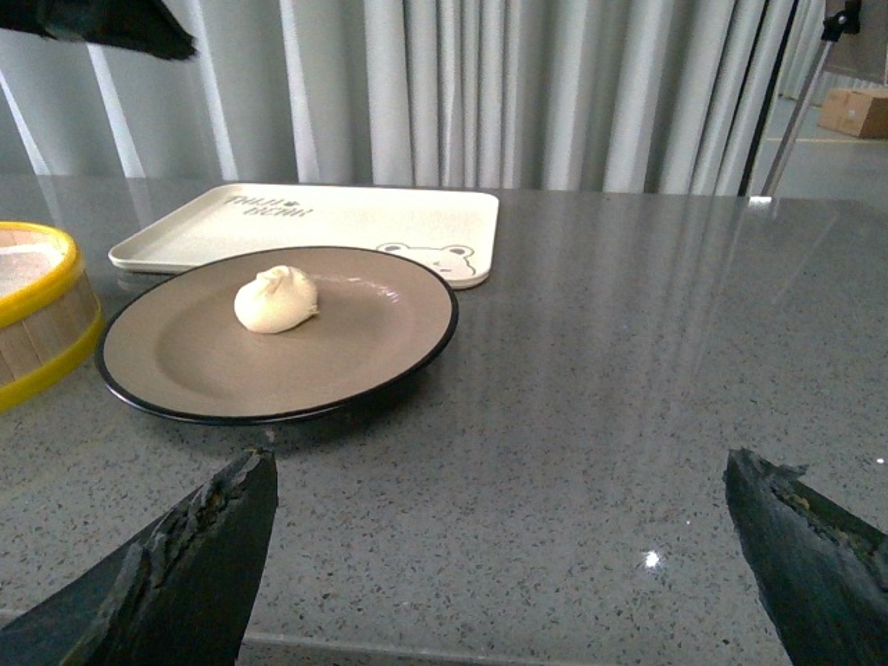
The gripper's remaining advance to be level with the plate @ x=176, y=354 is 22.4 cm.
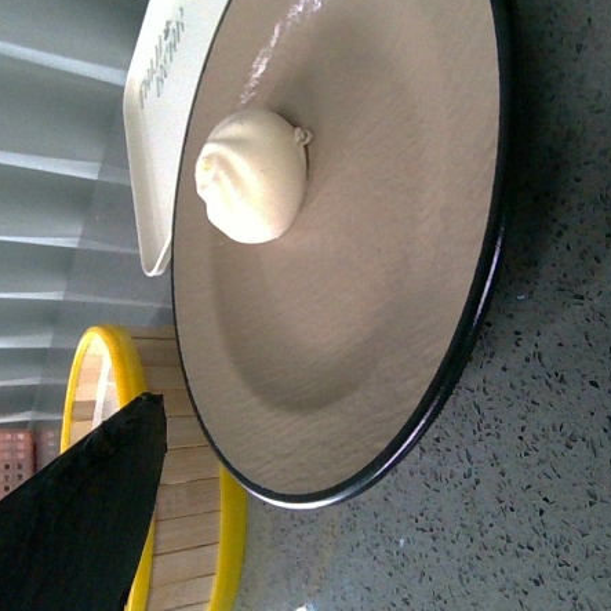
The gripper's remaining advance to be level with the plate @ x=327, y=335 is 10.2 cm.
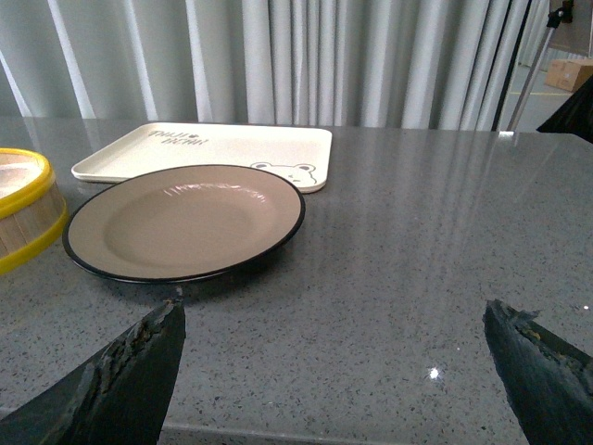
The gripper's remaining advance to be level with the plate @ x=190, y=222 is 26.7 cm.
